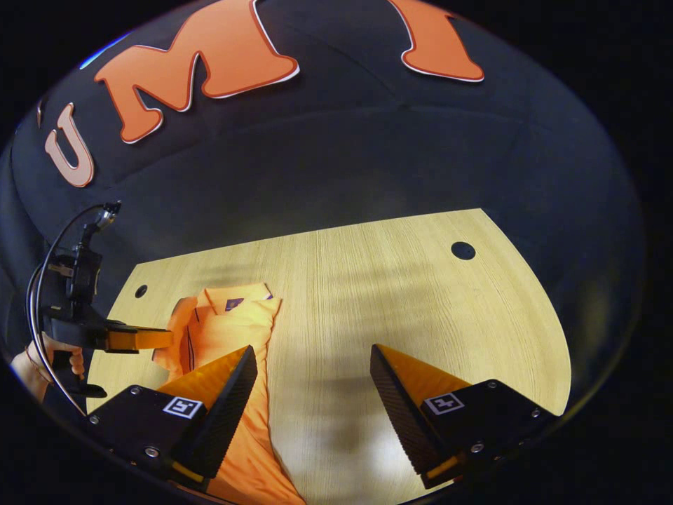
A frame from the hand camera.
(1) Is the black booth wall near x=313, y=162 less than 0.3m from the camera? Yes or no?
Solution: No.
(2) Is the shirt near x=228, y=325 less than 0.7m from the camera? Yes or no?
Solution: Yes.
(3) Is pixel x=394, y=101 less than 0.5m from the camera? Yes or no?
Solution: Yes.
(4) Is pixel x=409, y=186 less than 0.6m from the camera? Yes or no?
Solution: Yes.
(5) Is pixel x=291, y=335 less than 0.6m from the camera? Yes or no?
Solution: Yes.
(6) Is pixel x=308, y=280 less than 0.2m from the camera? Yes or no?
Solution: No.
